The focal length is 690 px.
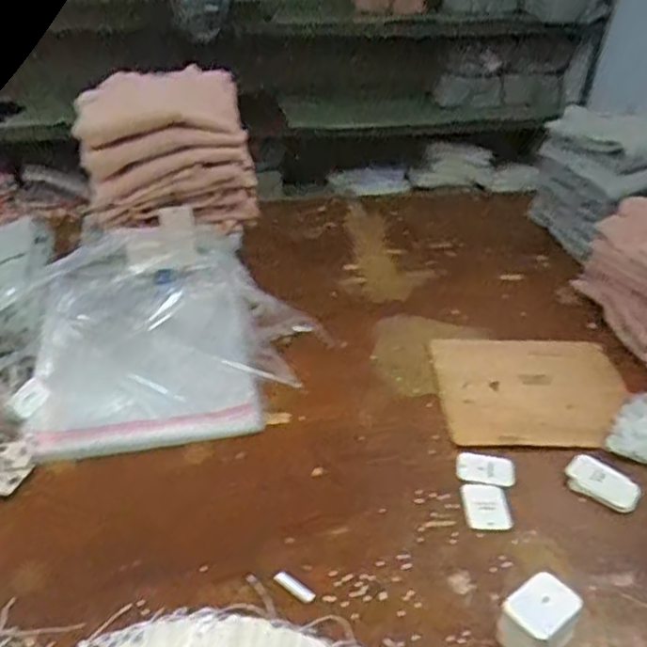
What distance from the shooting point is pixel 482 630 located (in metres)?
0.703

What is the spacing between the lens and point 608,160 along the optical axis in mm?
1241

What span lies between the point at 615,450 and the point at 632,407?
0.071 m

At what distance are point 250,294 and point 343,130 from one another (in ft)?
5.575

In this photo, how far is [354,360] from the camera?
3.385 ft

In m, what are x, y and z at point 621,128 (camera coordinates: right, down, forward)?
(0.503, -0.330, 1.160)

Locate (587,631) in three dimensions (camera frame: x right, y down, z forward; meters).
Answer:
(0.269, 0.314, 0.699)

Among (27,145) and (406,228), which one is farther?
(27,145)

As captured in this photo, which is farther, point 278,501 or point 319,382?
point 319,382

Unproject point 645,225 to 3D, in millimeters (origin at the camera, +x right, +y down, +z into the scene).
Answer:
(520, -159, 1109)

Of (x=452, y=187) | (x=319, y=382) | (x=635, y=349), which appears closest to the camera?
(x=319, y=382)

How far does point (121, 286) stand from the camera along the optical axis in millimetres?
1084

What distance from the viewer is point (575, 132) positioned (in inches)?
49.87

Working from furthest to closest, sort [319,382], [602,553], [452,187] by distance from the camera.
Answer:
[452,187] > [319,382] > [602,553]

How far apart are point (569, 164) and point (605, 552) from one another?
2.619 ft

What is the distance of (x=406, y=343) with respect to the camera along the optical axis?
3.581 feet

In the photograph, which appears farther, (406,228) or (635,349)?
(406,228)

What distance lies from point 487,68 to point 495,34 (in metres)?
0.148

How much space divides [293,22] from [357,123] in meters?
0.549

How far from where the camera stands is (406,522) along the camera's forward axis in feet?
2.673

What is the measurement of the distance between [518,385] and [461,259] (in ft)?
1.313

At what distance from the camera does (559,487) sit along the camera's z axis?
86.7 centimetres

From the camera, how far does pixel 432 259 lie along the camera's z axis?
4.669ft
